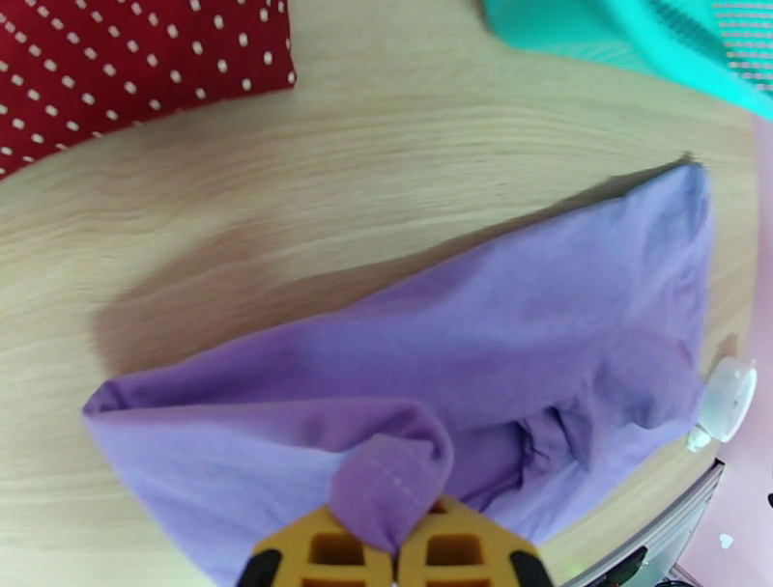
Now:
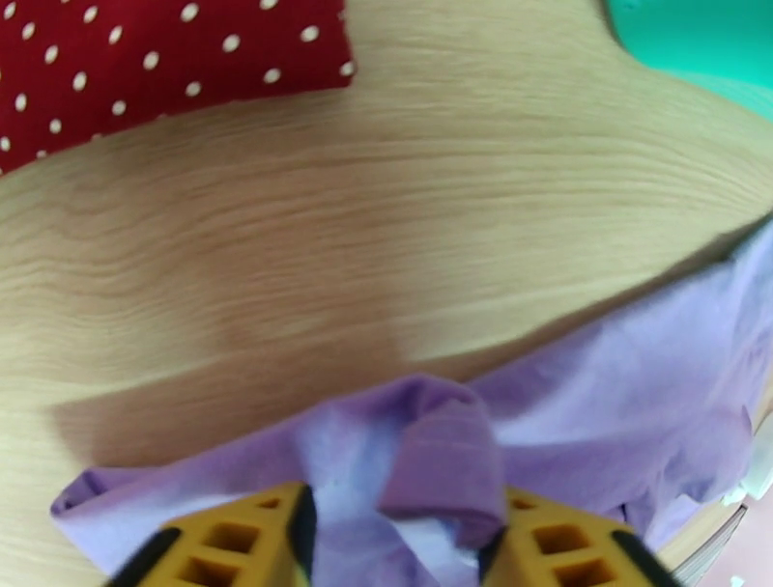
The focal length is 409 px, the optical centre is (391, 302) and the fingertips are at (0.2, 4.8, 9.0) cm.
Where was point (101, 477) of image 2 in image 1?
[124, 390]
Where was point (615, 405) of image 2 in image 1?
[520, 310]
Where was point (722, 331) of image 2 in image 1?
[624, 255]
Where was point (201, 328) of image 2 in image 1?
[200, 250]
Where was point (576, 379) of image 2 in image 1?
[476, 285]
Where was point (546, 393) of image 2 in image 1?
[451, 294]
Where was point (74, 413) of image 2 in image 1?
[101, 328]
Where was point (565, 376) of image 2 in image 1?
[466, 281]
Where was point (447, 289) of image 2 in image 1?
[365, 216]
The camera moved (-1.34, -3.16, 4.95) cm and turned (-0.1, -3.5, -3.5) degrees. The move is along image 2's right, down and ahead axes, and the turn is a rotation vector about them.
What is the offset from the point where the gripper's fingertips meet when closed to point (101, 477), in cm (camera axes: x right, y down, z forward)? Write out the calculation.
In image 1: (124, 390)
Lens distortion: too large to triangulate
Depth by eye ≈ 9.9 cm
Right of the camera ≈ -9.9 cm
Down from the camera ≈ 6.0 cm
From the fingertips = (right, down, depth) − fingertips = (-9.9, 6.0, 9.9) − (0.2, 4.8, 9.0) = (-10.1, 1.2, 0.9) cm
Would the fingertips close on that exact spot? no
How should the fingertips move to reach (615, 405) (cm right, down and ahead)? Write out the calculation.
In image 1: (520, 310)
Lens distortion: too large to triangulate
Depth by eye ≈ 13.8 cm
Right of the camera ≈ 8.8 cm
Down from the camera ≈ 4.0 cm
From the fingertips = (right, down, depth) − fingertips = (8.8, 4.0, 13.8) − (0.2, 4.8, 9.0) = (8.6, -0.8, 4.8) cm
Would the fingertips close on that exact spot? no
